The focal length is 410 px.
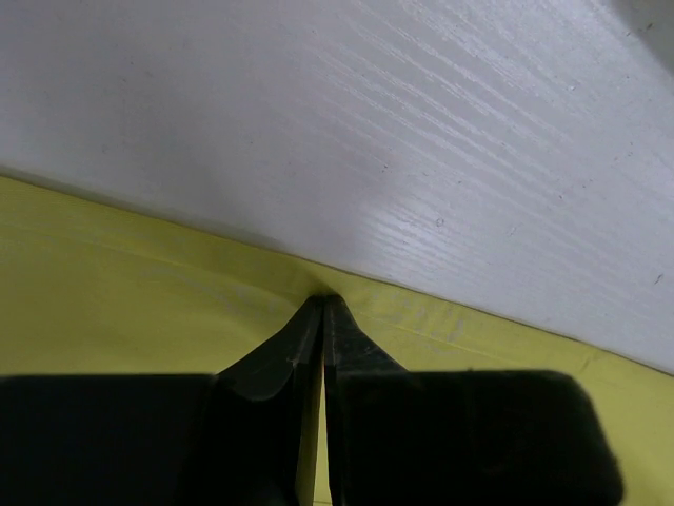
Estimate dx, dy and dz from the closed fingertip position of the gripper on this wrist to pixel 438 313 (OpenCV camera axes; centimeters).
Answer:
(4.2, 0.4, 0.0)

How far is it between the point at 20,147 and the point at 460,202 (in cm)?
12.0

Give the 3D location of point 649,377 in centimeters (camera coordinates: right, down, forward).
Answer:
(13.9, 5.3, 18.3)

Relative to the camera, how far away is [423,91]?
10.0cm

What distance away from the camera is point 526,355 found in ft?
0.546

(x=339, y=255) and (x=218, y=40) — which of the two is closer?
(x=218, y=40)

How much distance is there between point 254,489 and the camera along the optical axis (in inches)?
1.97

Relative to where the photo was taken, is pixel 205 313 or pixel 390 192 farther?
pixel 205 313

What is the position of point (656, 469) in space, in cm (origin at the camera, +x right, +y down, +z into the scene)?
(17.4, 11.6, 22.4)

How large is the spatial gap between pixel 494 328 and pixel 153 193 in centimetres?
12.7

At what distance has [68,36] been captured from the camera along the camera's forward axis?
90mm

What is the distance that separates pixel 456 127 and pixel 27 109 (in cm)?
10.7

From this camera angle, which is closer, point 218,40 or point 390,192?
point 218,40

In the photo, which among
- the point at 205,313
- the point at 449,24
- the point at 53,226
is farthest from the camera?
the point at 205,313

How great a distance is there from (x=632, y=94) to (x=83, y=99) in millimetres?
135

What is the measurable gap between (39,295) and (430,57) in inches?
5.30

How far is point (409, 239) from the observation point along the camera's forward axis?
12.9 centimetres

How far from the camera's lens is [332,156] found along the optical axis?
0.110 meters

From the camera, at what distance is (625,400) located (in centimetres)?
18.9

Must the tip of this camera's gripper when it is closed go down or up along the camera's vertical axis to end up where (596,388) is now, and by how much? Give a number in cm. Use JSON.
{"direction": "down", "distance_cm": 4.1}

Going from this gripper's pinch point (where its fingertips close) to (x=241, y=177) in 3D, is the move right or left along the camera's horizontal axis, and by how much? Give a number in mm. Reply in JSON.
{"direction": "left", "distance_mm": 21}

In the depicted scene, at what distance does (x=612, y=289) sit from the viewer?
147 millimetres

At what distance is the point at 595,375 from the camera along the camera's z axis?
0.581ft

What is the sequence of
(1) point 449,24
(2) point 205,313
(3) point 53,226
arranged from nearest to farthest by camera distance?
1. (1) point 449,24
2. (3) point 53,226
3. (2) point 205,313

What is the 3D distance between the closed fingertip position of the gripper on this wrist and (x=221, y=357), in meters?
0.043

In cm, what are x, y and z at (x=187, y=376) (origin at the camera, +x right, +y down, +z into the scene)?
(-1.3, 1.0, 3.4)
